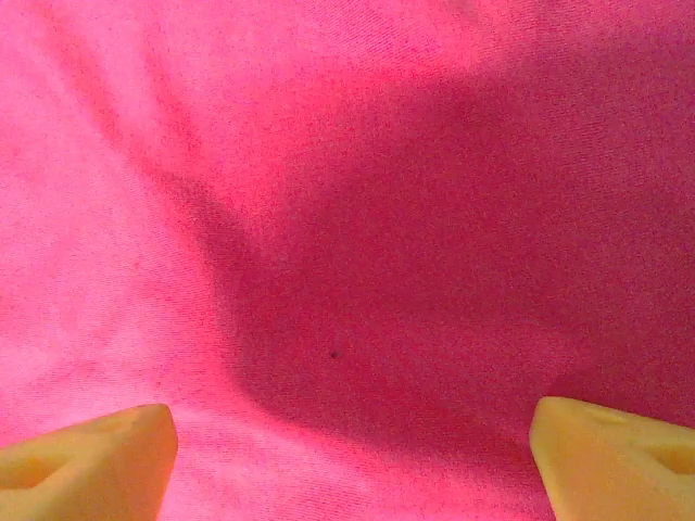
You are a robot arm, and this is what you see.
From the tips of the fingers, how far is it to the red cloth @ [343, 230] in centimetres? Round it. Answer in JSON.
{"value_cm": 5}
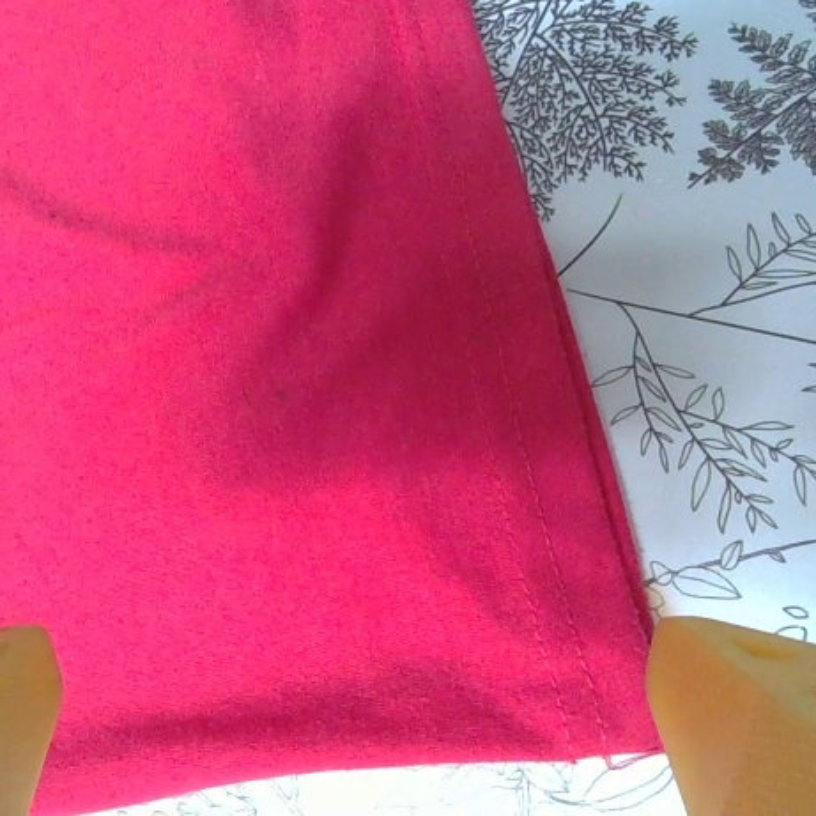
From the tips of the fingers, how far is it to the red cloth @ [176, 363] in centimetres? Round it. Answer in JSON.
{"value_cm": 10}
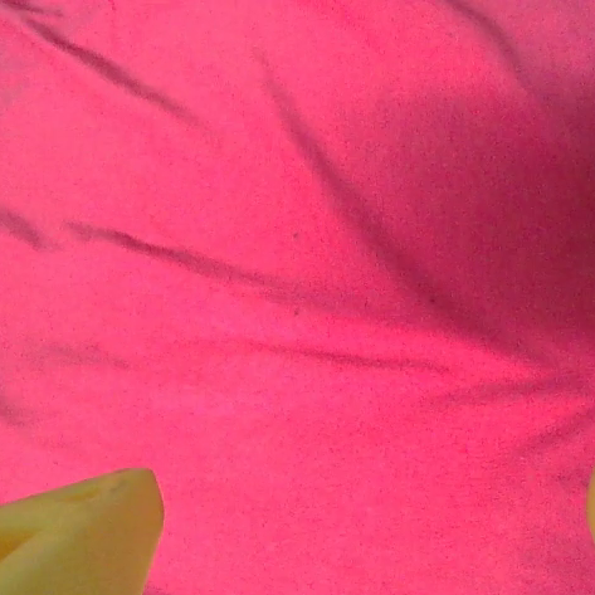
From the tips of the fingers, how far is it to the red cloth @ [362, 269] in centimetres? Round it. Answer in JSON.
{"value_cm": 12}
